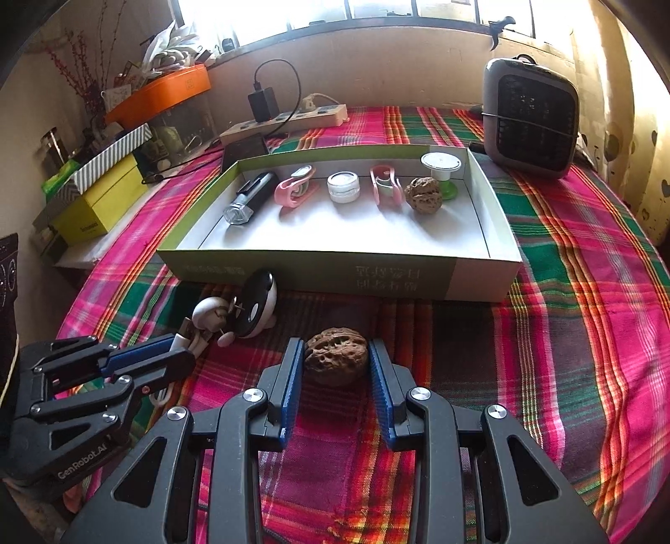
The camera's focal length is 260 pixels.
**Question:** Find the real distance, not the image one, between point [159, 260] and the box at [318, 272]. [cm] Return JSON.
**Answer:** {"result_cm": 18.8}

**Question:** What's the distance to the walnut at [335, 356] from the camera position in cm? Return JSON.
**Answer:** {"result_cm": 10.6}

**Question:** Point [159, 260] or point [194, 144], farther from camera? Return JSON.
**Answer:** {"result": "point [194, 144]"}

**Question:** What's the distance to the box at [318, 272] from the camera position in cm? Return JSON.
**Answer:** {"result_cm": 14.1}

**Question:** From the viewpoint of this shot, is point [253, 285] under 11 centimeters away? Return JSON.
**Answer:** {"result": false}

